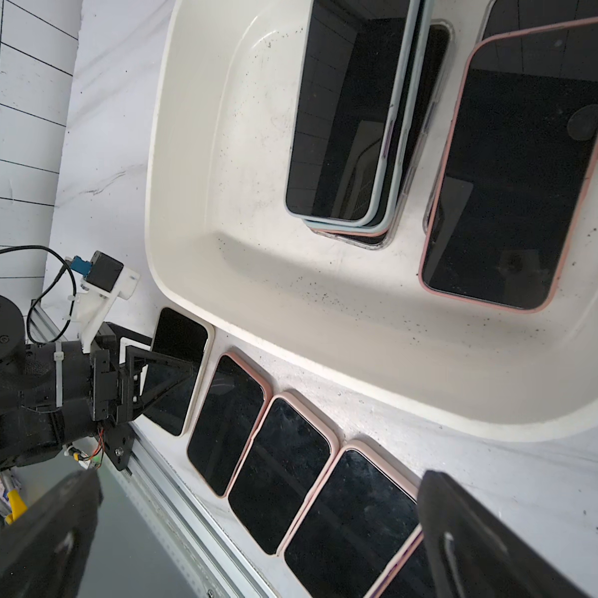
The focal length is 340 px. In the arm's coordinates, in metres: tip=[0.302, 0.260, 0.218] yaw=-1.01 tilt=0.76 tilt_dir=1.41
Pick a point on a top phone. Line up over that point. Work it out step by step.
Top phone: at (363, 32)
Spot straight below the gripper: (387, 393)
Gap right in the picture: about -0.020 m
Gap up in the picture: about 0.219 m
Picture right, in the arm's axes = (cos(yaw), sin(yaw)) = (cos(-1.01), sin(-1.01)) = (0.532, -0.847)
Picture up, in the arm's axes = (-sin(yaw), cos(yaw)) = (0.847, 0.532)
Move = gap right * picture right + gap up * picture up = -0.020 * (0.532, -0.847) + 0.219 * (0.847, 0.532) = (0.175, 0.133) m
Target = tip + move = (0.302, 0.260) + (0.175, 0.133) = (0.477, 0.393) m
Distance to move = sqrt(0.175^2 + 0.133^2) = 0.220 m
Lined up before the move (within 0.02 m)? 0.220 >= 0.02, so no
